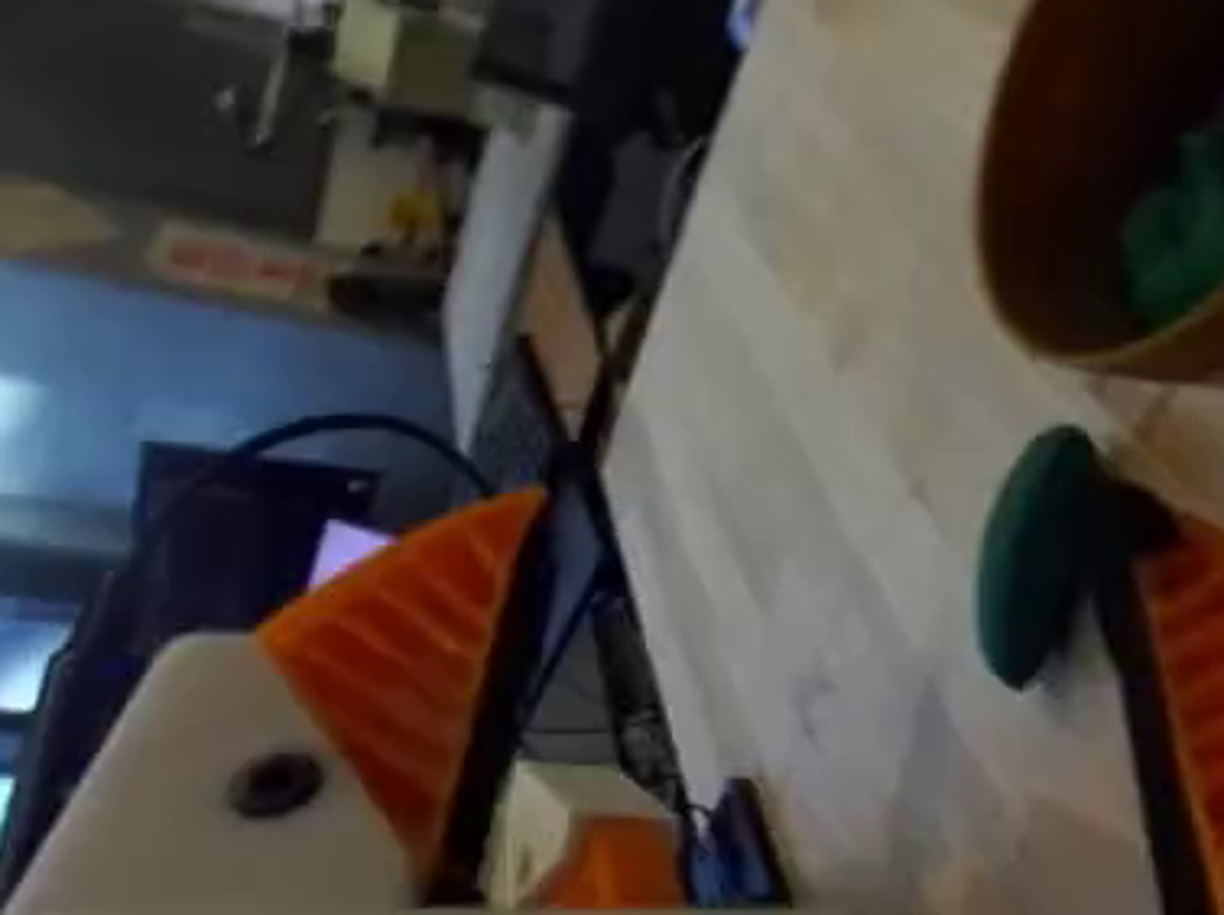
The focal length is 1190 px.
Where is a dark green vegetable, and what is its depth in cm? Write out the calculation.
Location: (1043, 546)
Opposite edges: (1004, 682), (1074, 428)
Span in pixels = √((1074 − 1004)² + (682 − 428)²) = 263 px
Actual span ≈ 8.9 cm
Distance = focal length × actual span ÷ span in pixels = 1190 × 8.9 ÷ 263 = 40.3 cm
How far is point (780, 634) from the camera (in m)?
0.624
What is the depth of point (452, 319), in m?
2.983
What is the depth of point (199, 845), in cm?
12.4
